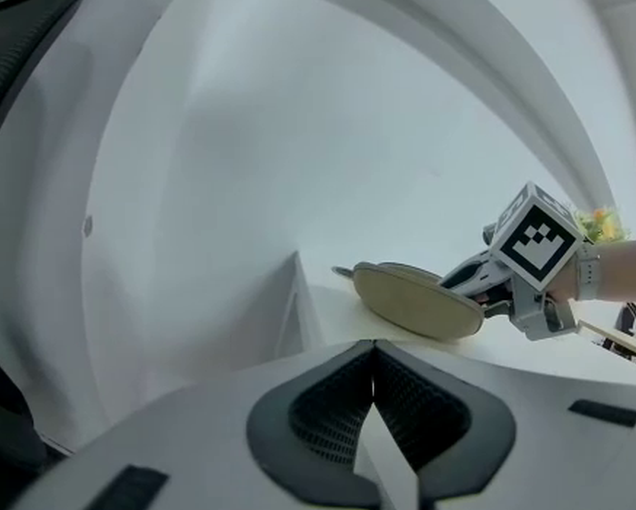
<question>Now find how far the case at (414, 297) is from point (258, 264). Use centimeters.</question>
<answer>About 35cm.</answer>
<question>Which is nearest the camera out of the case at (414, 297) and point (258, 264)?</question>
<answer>The case at (414, 297).</answer>
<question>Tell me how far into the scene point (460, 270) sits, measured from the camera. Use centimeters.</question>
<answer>About 25cm.</answer>
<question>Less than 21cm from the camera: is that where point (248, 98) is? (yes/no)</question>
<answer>No.</answer>
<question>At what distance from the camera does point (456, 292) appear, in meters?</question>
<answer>About 0.21m.</answer>
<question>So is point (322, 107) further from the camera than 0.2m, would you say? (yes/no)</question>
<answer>Yes.</answer>
